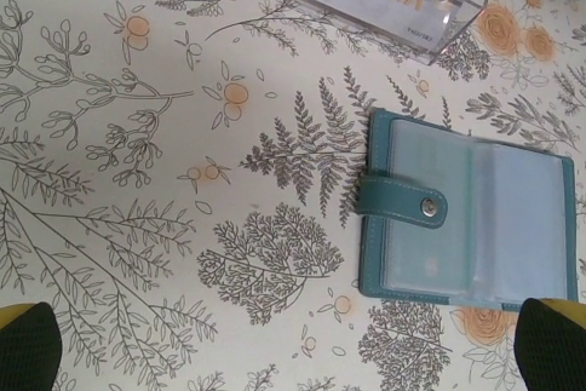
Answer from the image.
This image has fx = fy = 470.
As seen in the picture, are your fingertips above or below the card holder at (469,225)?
In the picture, the fingertips are below the card holder at (469,225).

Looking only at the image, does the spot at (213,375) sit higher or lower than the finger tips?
The spot at (213,375) is lower in the image.

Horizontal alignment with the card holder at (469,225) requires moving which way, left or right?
The answer is right.

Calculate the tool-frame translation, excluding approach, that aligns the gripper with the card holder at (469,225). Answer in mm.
Shift 109 millimetres to the right and 87 millimetres down.

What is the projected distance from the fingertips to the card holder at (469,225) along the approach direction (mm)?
158 millimetres or so.

